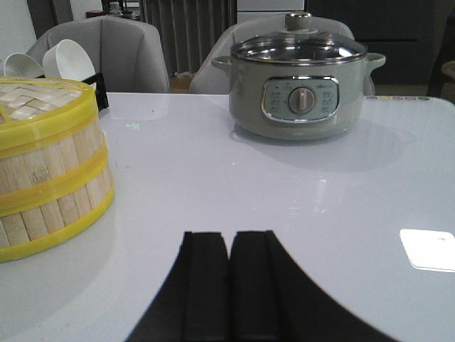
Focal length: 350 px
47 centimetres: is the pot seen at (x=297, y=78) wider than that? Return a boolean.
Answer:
false
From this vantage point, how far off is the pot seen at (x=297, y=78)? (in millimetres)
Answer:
538 millimetres
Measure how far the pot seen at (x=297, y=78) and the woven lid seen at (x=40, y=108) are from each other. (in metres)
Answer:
0.357 metres
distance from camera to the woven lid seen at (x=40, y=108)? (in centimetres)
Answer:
35.2 centimetres
